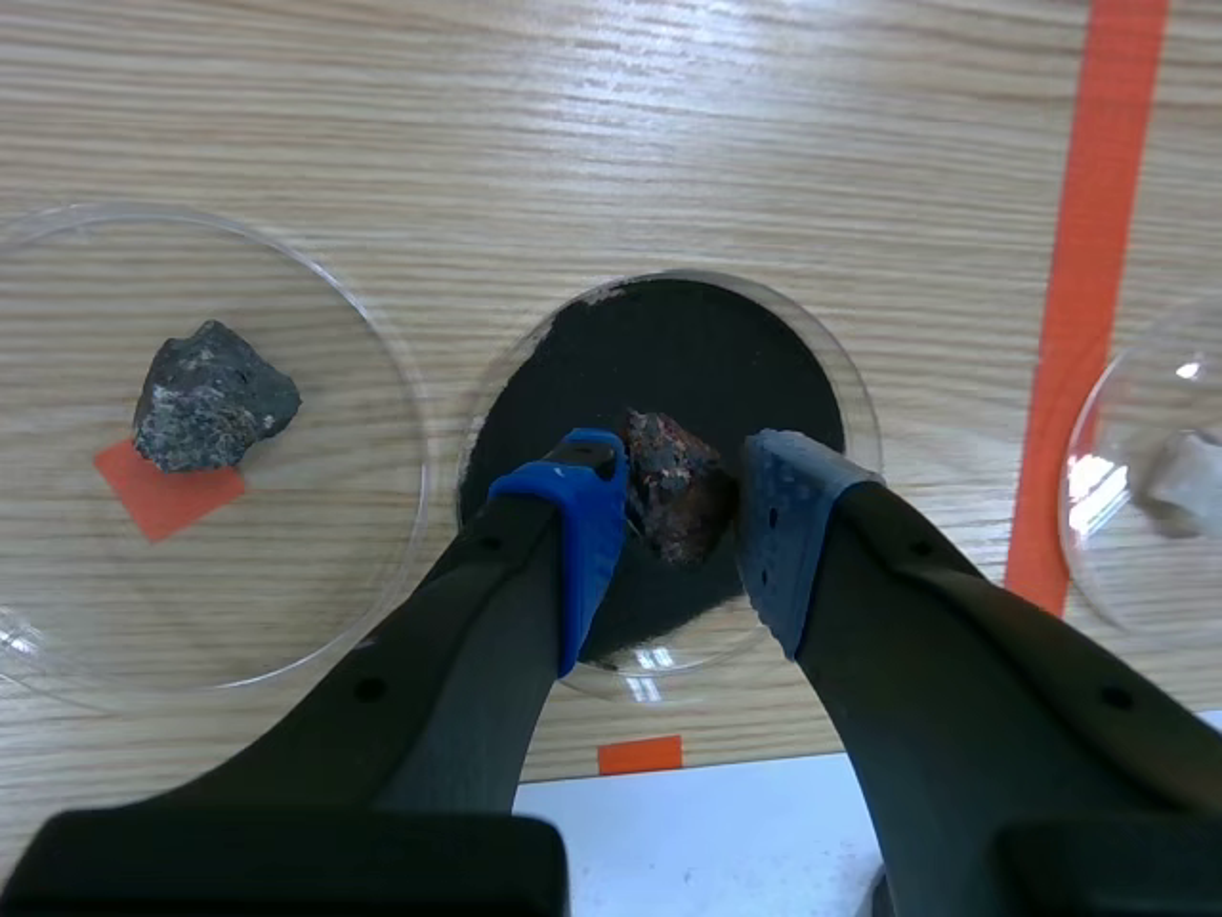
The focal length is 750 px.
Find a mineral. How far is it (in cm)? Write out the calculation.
Location: (669, 480)
Edges: (673, 419), (692, 561)
Apparent span = √((692 - 673)² + (561 - 419)²) = 143 px
True span ≈ 2.9 cm
Depth = focal length × true span / apparent span = 750 × 2.9 / 143 = 15.2 cm
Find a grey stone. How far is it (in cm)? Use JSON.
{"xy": [214, 396], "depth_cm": 12.3}
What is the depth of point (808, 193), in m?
0.160
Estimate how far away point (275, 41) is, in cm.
13.3
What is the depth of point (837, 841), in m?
0.194
